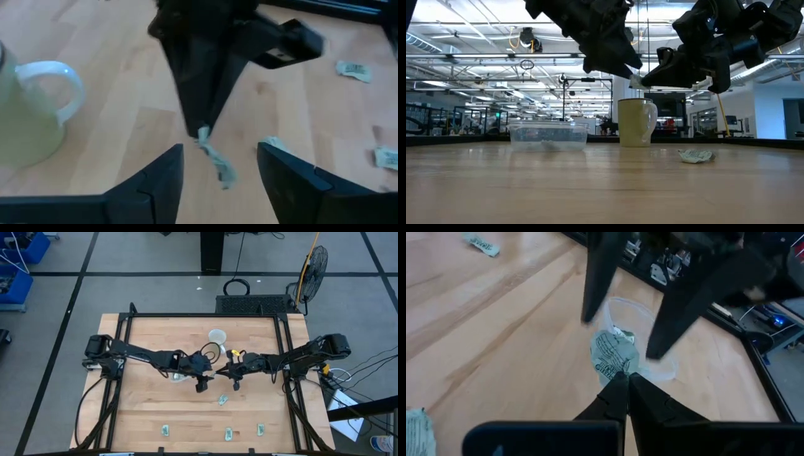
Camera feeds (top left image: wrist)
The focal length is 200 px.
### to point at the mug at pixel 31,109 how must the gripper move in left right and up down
left: 0.156 metres and up: 0.001 metres

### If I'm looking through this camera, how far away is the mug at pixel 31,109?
around 0.171 metres

